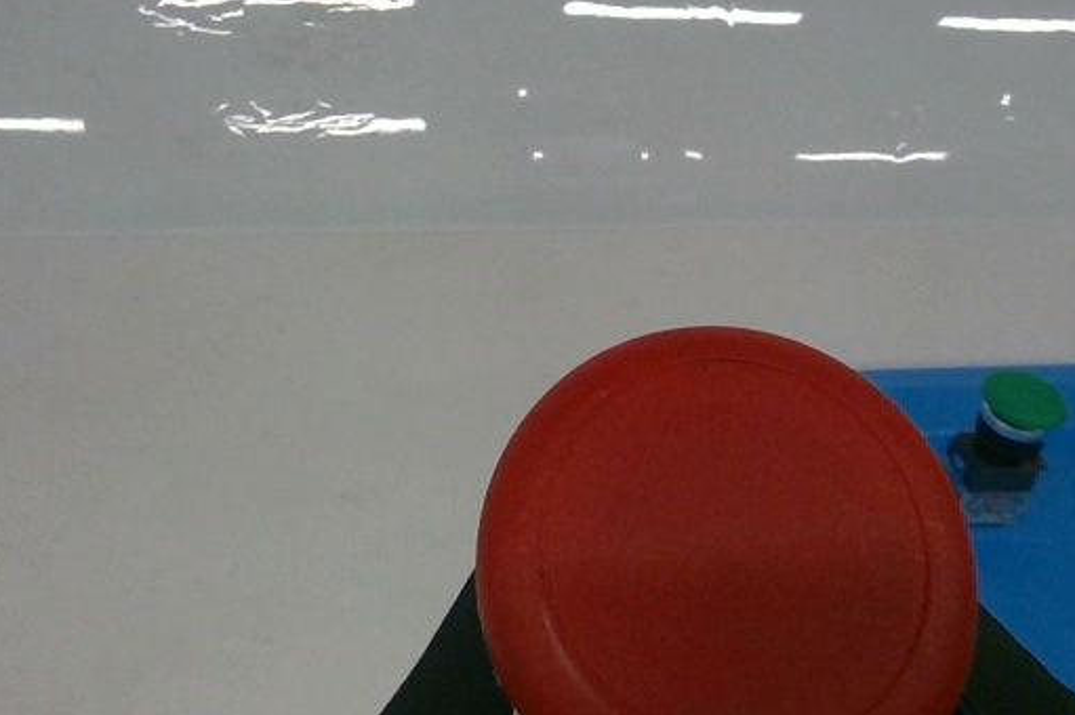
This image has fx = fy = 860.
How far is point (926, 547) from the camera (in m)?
0.065
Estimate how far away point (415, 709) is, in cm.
6.4
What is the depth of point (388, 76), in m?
0.583
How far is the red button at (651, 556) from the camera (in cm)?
6.5
